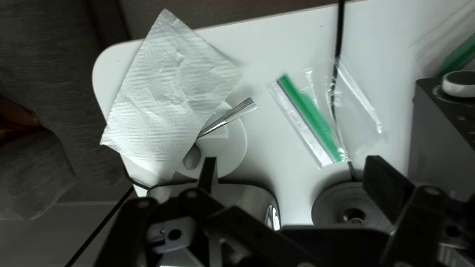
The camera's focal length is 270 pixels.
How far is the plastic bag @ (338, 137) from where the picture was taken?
Roughly 43.1 centimeters.
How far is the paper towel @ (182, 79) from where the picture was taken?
Roughly 42.5 centimeters.
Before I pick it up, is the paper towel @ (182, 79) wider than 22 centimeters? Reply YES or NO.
NO.
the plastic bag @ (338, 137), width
11.1 centimeters
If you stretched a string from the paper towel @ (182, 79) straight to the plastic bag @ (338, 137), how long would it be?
Estimated: 26.3 centimeters.
